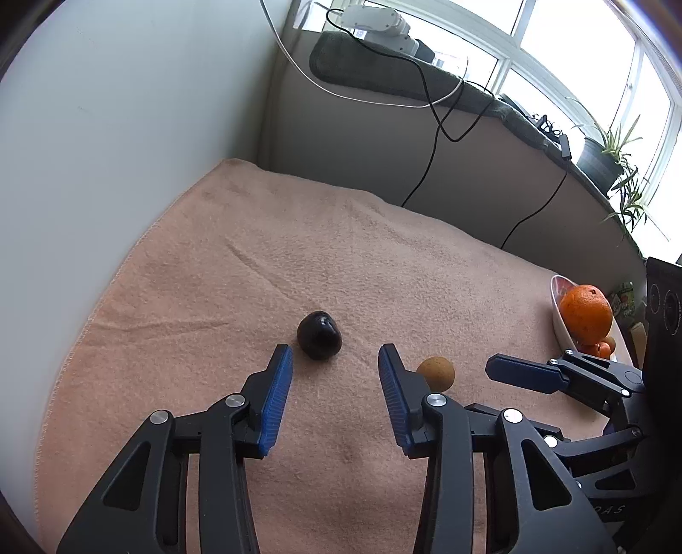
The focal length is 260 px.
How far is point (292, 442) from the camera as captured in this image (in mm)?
108

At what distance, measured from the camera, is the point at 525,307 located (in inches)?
9.40

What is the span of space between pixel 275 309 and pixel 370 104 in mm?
333

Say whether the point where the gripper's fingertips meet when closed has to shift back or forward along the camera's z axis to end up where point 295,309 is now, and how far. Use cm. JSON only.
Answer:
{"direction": "forward", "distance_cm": 3.3}

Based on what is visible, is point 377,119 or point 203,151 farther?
point 377,119

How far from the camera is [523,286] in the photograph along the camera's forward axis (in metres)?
0.267

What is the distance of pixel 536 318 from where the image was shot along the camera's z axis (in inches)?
9.15

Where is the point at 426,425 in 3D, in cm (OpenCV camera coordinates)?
(2.8, 4.4, 6.9)

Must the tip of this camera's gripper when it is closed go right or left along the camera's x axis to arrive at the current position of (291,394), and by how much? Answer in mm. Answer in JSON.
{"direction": "left", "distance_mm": 23}

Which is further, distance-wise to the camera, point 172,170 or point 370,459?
point 172,170

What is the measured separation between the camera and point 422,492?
0.330 feet

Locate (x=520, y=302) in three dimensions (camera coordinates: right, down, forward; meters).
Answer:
(0.207, 0.022, 0.241)

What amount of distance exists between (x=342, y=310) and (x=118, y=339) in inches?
5.63

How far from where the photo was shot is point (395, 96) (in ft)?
0.996

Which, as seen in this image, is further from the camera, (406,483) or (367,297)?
(367,297)

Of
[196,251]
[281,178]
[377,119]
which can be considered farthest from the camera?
[377,119]

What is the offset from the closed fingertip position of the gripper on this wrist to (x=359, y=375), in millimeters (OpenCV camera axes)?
(14, 18, 14)

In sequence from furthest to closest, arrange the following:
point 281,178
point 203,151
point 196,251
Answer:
1. point 281,178
2. point 203,151
3. point 196,251

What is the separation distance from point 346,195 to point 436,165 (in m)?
0.203

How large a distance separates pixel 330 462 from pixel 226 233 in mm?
169

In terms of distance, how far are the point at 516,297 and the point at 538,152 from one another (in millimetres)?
306

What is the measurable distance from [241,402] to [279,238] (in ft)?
0.478

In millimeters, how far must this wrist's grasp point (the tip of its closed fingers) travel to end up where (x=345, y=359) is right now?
22

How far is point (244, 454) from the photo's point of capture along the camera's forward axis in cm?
6.3

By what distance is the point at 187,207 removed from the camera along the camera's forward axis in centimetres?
18.9

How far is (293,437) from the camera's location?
110 mm

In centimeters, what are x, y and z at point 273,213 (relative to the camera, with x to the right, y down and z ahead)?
(-5.5, -6.2, 22.0)
